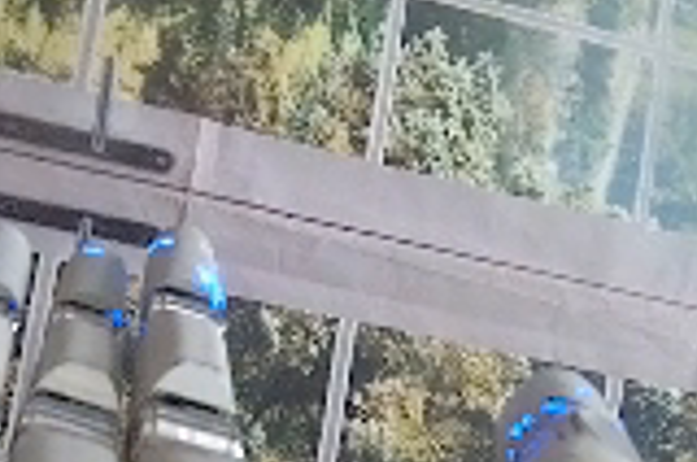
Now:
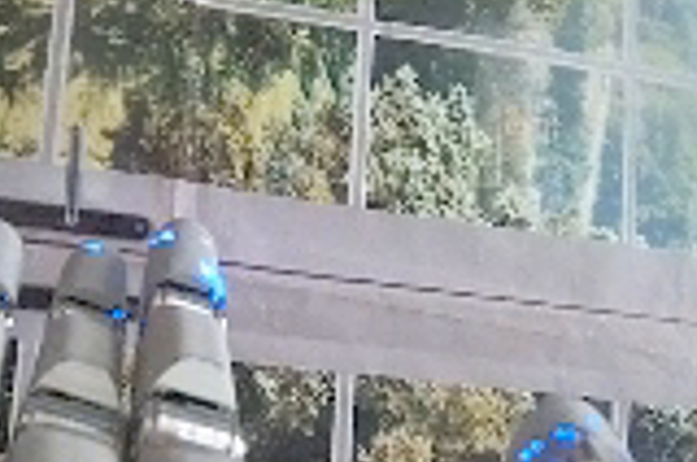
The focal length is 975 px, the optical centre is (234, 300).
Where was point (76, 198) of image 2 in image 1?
[104, 127]
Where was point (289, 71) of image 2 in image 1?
[321, 23]
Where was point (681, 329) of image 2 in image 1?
[683, 312]
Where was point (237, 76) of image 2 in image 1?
[270, 23]
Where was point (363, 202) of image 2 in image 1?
[380, 158]
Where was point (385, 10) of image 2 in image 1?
out of view
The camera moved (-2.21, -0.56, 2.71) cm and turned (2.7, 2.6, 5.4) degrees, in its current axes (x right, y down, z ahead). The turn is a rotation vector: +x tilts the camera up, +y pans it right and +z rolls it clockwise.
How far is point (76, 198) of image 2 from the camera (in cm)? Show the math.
In image 1: (104, 127)
Lens distortion: small, but non-square pixels can throw off triangulation
Depth ≈ 58.4 cm
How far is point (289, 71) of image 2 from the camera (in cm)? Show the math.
In image 1: (321, 23)
Lens distortion: small, but non-square pixels can throw off triangulation
Depth ≈ 62.5 cm
